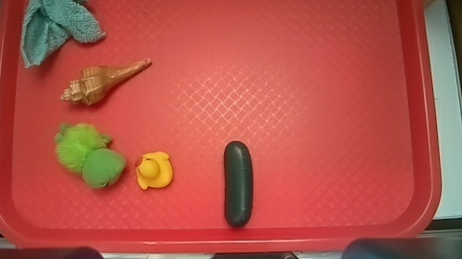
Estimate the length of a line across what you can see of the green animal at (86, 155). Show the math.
Actual size: about 4.1 cm
Edges: (74, 172), (103, 134)
Apparent size = sqrt((103 - 74)^2 + (172 - 134)^2) = 48 px
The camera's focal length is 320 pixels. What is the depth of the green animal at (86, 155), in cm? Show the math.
Distance from the camera = focal length * actual size / apparent size = 320 * 4.1 / 48 = 27.3 cm
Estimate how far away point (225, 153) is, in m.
0.281
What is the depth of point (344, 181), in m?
0.288
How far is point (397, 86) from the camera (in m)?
0.297
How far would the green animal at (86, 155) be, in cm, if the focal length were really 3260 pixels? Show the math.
Distance from the camera = focal length * actual size / apparent size = 3260 * 4.1 / 48 = 278.5 cm
